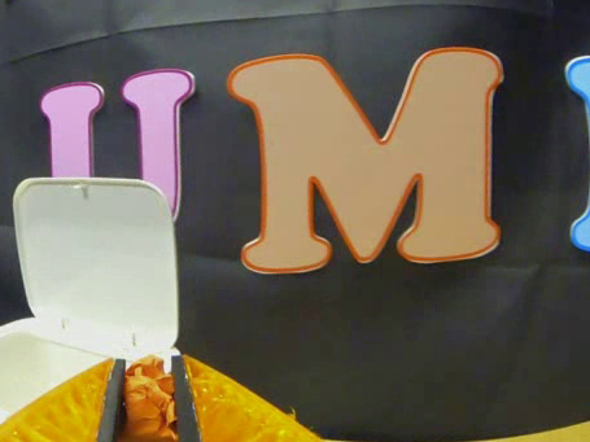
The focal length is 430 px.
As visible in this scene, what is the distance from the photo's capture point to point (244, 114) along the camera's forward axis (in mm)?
558

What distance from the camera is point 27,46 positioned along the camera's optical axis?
0.62 metres

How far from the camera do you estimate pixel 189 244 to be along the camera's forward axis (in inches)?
23.40

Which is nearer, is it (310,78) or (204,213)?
(310,78)

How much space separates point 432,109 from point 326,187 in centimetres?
17.9

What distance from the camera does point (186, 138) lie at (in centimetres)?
57.9

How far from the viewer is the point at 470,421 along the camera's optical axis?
55.7 centimetres

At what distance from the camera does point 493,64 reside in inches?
19.01

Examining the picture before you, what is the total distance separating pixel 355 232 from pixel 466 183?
0.16m

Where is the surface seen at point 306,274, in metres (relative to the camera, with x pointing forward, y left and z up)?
(0.571, -0.018, -0.078)

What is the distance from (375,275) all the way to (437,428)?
1.015 ft

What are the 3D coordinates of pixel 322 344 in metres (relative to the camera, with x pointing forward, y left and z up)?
(0.583, -0.048, -0.192)

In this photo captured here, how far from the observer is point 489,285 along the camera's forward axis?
0.53m

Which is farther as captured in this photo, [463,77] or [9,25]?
[9,25]

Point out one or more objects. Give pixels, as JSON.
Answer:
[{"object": "orange crumpled paper", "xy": [145, 412]}]

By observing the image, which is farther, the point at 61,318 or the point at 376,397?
the point at 376,397

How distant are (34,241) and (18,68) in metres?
0.50

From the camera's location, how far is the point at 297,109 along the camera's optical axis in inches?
20.93
